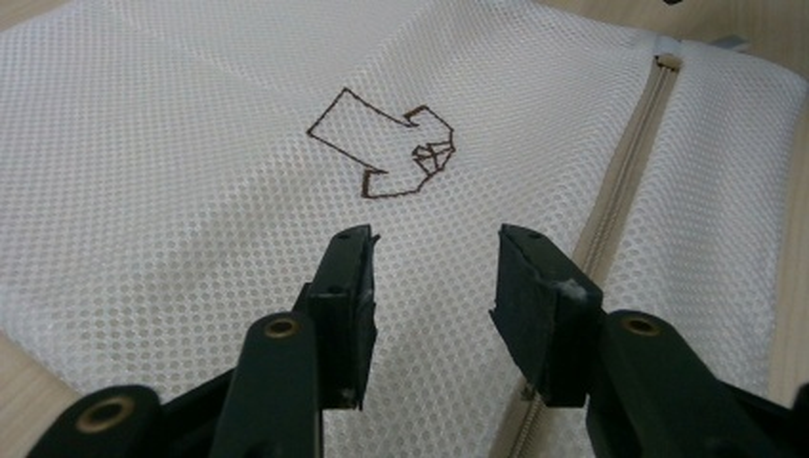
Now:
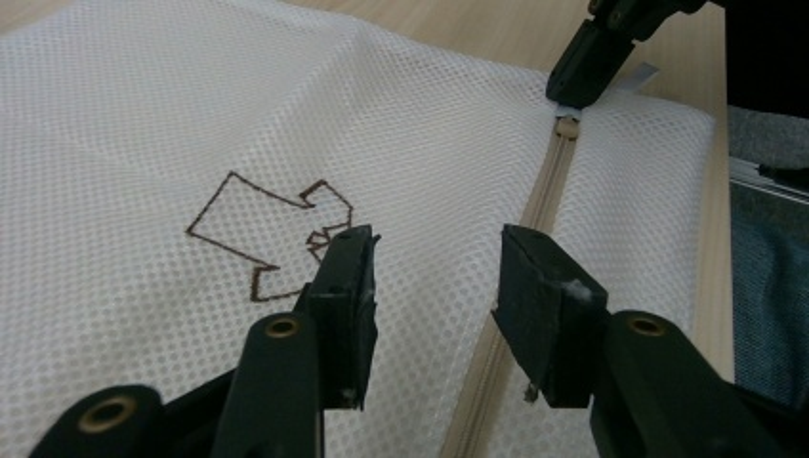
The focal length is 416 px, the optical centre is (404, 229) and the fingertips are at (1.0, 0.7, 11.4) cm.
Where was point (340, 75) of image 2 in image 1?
[441, 17]
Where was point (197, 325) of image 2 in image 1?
[315, 211]
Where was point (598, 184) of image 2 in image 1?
[695, 118]
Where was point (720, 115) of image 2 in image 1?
out of view
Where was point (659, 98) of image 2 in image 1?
[754, 53]
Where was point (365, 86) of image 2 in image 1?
[463, 30]
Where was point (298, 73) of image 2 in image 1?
[403, 11]
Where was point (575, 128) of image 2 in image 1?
[677, 59]
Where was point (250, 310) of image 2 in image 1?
[362, 203]
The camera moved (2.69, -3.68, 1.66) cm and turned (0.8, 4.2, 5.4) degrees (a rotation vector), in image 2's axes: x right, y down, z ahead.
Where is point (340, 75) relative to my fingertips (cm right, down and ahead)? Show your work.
Same point in image 1: (441, 17)
Lens distortion: small
Without the rotation = (441, 17) rotated by (-0.8, -4.2, -5.4) degrees = (391, 24)
Parallax in x = 391 - 340 = 51 px
Pixels from centre = 391 - 404 = -13 px
Depth = (focal length * move right - pixels from centre * move ahead) / parallax = (416 * 2.69 - (-13) * 1.66) / 51 = (1119.04 - (-21.58)) / 51 = 1140.62 / 51 = 22.4 cm
Right of the camera = (x - centre x) * depth / focal length = (340 - 404) * 22.4 / 416 = -3.4 cm
Down from the camera = (y - centre y) * depth / focal length = (75 - 229) * 22.4 / 416 = -8.3 cm
From the fingertips = (right, down, depth) - fingertips = (-3.4, -8.3, 22.4) - (1.0, 0.7, 11.4) = (-4.4, -9.0, 11.0) cm
Would the fingertips close on that exact spot? no
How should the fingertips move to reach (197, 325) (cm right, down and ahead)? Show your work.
Same point in image 1: (315, 211)
Lens distortion: small
Without the rotation = (315, 211) rotated by (-0.8, -4.2, -5.4) degrees = (282, 227)
Parallax in y = 227 - 325 = -98 px
Pixels from centre = 227 - 229 = -2 px
Depth = (focal length * move down - pixels from centre * move ahead) / parallax = (416 * (-3.68) - (-2) * 1.66) / (-98) = (-1530.88 - (-3.32)) / (-98) = -1527.56 / (-98) = 15.6 cm
Right of the camera = (x - centre x) * depth / focal length = (197 - 404) * 15.6 / 416 = -7.8 cm
Down from the camera = (y - centre y) * depth / focal length = (325 - 229) * 15.6 / 416 = 3.6 cm
From the fingertips = (right, down, depth) - fingertips = (-7.8, 3.6, 15.6) - (1.0, 0.7, 11.4) = (-8.8, 2.9, 4.2) cm
Would the fingertips close on that exact spot? no
